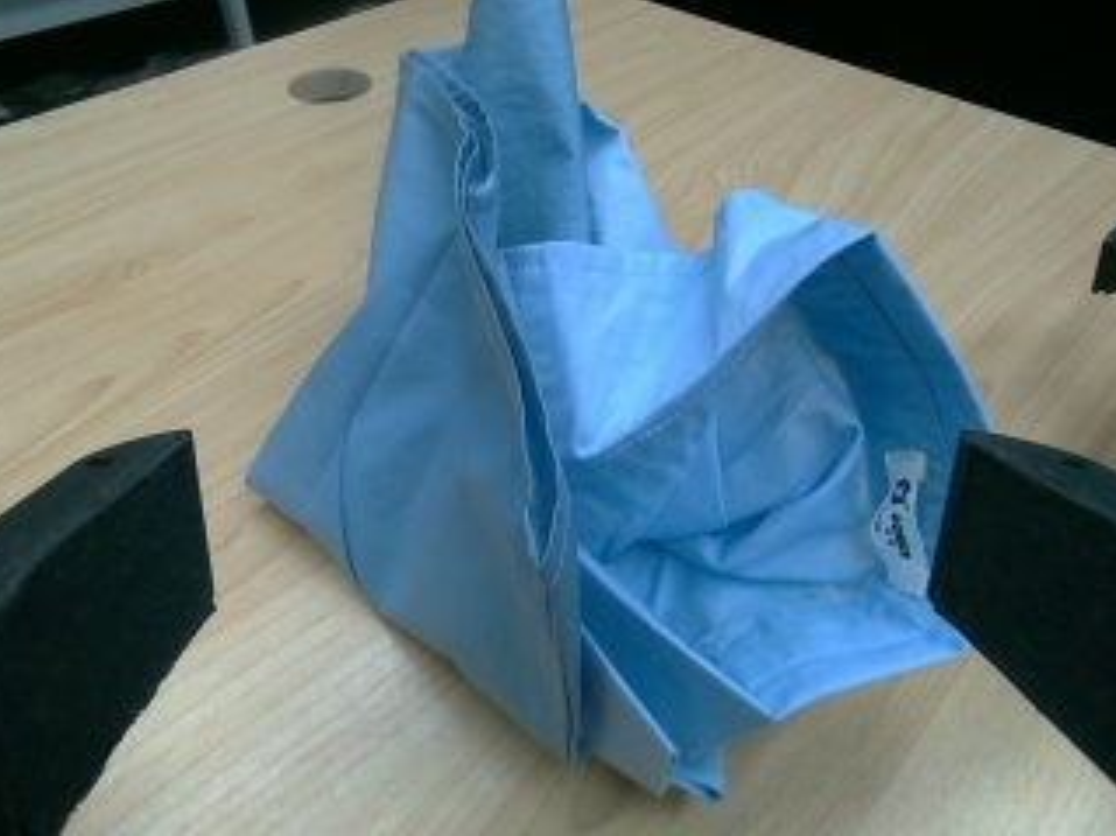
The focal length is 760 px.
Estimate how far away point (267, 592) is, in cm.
21.9
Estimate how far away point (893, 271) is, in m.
0.146
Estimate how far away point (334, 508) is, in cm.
21.0
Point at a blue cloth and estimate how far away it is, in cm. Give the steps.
Location: (599, 428)
Opposite edges: (452, 663), (793, 206)
Span in the image = sqrt((793 - 452)^2 + (663 - 206)^2) = 570 px
Actual span ≈ 13.2 cm
Depth = focal length * actual span / span in the image = 760 * 13.2 / 570 = 17.6 cm
